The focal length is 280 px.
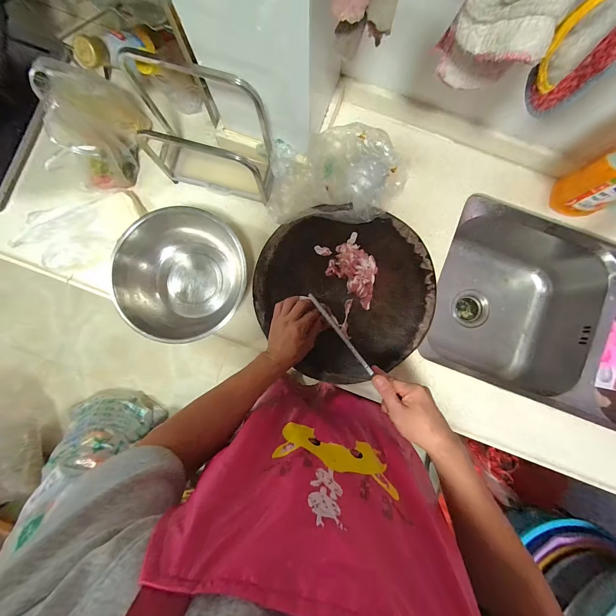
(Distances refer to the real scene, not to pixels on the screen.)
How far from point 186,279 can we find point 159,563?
52.0cm

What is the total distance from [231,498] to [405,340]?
424 millimetres

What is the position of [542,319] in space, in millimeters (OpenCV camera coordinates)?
(650, 31, 784)

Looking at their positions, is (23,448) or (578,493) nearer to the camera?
(578,493)

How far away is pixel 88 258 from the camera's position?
0.628 metres

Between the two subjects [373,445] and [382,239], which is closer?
[373,445]

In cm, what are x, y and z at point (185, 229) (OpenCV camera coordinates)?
(-25.0, -16.1, 57.7)

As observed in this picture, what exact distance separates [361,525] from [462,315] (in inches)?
31.49

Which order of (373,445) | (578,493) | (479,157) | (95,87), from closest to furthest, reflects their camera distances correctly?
(373,445) < (95,87) < (479,157) < (578,493)

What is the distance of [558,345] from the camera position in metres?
0.724

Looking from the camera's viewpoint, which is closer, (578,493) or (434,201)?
(434,201)

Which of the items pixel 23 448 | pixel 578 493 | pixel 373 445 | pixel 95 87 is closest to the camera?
pixel 373 445

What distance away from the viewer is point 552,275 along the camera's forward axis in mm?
792

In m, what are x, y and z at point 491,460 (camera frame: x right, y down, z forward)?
(0.652, 0.543, 1.006)

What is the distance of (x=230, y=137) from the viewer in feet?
1.951

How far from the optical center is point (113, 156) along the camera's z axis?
57.7cm

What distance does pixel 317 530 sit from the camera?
221mm

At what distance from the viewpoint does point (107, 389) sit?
134.3 cm

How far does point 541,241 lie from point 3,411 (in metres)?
1.990

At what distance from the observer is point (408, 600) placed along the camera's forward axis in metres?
0.195

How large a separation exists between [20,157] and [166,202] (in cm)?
35.7

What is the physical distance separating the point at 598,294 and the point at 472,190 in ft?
1.320

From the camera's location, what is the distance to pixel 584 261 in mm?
725
